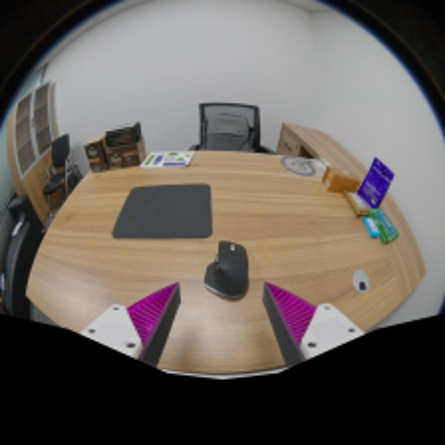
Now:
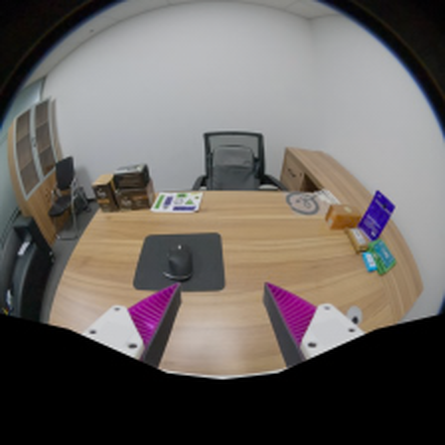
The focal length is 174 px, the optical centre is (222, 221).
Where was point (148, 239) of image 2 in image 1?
[134, 190]
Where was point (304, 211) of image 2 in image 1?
[300, 172]
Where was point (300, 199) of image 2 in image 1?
[296, 163]
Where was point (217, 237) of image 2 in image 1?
[207, 188]
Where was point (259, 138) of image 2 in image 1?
[255, 110]
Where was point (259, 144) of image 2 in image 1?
[255, 115]
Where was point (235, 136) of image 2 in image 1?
[231, 106]
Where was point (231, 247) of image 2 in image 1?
[221, 197]
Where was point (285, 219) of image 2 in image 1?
[279, 177]
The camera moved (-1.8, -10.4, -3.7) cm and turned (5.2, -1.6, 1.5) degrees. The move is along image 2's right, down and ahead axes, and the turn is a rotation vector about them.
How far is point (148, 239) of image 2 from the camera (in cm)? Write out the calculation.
Same point in image 1: (134, 190)
Lens distortion: too large to triangulate
Depth by eye ≈ 54.5 cm
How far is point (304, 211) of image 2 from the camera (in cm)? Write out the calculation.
Same point in image 1: (300, 172)
Lens distortion: too large to triangulate
Depth by eye ≈ 67.2 cm
